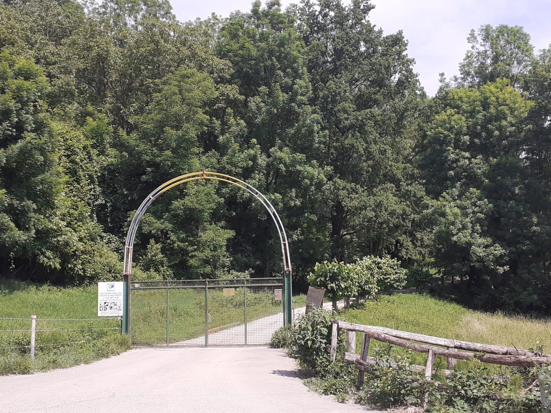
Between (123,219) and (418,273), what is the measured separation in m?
23.1

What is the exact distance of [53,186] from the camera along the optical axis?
977 inches

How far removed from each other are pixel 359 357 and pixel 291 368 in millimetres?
3310

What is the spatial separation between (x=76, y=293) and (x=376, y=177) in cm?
2304

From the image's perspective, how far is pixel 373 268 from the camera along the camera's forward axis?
80.0 ft

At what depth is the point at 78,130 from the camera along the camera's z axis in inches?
1265

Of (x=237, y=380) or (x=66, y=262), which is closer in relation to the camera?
(x=237, y=380)

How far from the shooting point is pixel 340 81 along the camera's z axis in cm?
3871

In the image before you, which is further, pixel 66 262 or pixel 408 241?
pixel 408 241

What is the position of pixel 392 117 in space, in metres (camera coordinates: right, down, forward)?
(9.18, -6.91, 39.30)

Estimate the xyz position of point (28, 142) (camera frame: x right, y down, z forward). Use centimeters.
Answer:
(-1091, -283, 2299)

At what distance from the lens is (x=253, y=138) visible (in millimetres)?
35975

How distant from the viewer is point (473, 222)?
34089 millimetres

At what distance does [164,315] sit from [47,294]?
7.21m

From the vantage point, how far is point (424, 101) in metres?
42.9

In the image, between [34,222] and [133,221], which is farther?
[34,222]

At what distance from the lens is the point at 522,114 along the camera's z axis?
36.0 metres

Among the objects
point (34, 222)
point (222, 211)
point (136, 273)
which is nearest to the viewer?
point (34, 222)

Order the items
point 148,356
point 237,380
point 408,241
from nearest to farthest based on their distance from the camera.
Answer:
point 237,380, point 148,356, point 408,241

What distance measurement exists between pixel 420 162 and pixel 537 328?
20236 millimetres

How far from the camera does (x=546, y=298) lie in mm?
34426

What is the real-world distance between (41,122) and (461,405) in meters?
23.1

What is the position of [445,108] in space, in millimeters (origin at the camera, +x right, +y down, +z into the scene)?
(14423, -8364, 42658)
